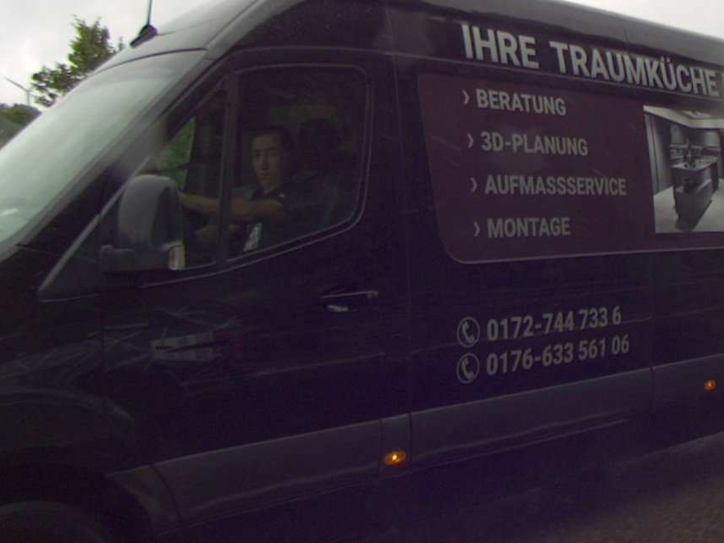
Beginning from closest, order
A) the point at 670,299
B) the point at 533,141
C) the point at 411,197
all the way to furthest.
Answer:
the point at 411,197
the point at 533,141
the point at 670,299

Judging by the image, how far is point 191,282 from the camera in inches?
114

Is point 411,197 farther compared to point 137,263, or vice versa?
point 411,197

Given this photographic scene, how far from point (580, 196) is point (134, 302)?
2125mm

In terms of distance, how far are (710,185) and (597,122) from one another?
1.00 m

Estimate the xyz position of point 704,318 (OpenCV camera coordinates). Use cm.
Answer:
(178, 24, 420)

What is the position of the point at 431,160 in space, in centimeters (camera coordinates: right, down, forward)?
(30, -44, 348)

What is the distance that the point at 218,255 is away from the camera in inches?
113

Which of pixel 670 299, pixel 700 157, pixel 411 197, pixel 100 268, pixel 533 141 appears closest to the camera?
pixel 100 268

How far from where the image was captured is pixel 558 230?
378 centimetres

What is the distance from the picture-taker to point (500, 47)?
359 centimetres

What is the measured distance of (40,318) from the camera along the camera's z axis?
2.70m

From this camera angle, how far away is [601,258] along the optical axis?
12.8 ft

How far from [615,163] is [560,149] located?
402mm

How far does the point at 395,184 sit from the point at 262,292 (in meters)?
0.89

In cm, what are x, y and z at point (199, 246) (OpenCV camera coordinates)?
(-53, -8, 288)

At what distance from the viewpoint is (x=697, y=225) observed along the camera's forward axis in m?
4.38

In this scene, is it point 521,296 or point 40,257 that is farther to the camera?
point 521,296

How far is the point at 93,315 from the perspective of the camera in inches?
108

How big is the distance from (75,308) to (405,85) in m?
1.50

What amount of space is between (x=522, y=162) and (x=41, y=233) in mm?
1964

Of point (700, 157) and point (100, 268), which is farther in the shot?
point (700, 157)

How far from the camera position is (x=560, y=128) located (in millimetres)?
3808
